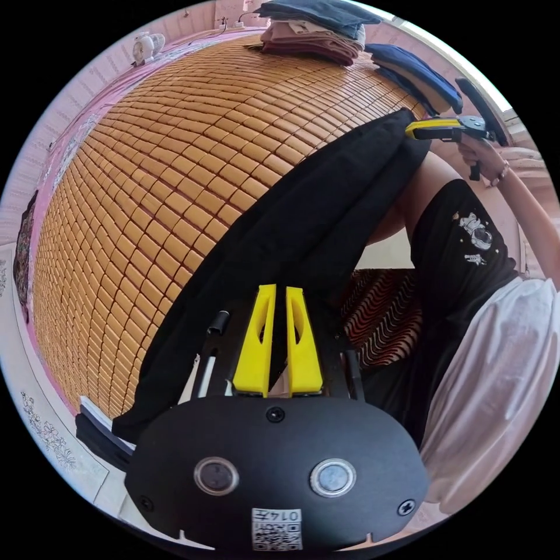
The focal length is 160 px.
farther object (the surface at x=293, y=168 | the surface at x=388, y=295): The surface at x=388, y=295
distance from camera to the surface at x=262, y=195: 18.3 centimeters
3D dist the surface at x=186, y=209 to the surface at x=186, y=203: 0.8 centimeters
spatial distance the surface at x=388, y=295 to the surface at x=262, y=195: 33.9 centimeters
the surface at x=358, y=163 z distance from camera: 18.1 centimeters
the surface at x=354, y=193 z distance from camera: 18.5 centimeters
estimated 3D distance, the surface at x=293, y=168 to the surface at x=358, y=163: 9.8 centimeters
